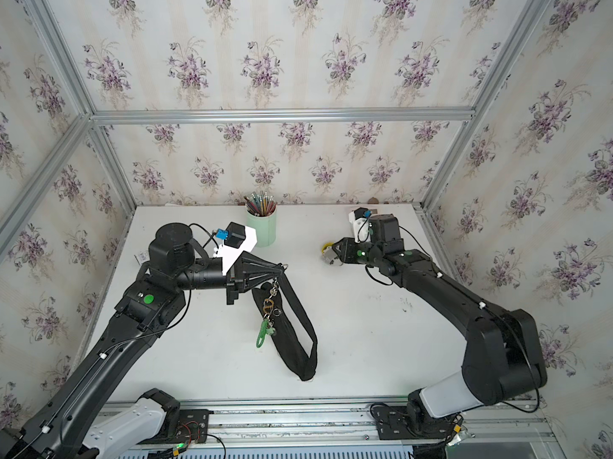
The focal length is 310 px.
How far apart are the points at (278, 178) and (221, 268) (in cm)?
71.6
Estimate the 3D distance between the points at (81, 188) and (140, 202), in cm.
31.5
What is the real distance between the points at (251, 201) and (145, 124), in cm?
43.3
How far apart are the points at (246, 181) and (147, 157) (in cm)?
37.0
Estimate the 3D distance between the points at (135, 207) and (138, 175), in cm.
13.9
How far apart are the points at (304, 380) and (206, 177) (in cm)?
78.7
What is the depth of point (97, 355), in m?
0.430
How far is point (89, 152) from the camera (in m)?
0.999
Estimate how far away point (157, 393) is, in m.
0.684
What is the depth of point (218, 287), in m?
0.547
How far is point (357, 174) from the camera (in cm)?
117.7
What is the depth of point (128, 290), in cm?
48.9
